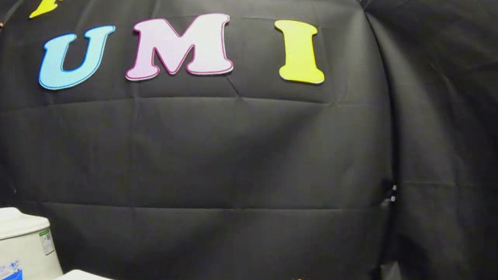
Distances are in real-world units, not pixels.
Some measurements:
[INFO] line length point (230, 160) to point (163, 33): 60.0 centimetres
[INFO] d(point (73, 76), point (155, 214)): 66.7 centimetres
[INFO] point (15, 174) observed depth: 63.8 centimetres
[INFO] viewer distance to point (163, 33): 83.8 centimetres
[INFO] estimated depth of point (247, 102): 81.5 centimetres
